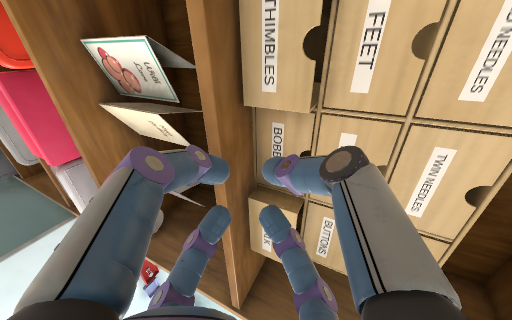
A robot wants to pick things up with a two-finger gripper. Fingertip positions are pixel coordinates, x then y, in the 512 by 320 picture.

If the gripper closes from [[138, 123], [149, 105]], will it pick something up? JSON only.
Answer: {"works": false, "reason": "off_balance"}

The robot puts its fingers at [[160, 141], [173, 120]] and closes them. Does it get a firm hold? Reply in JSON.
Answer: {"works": true}

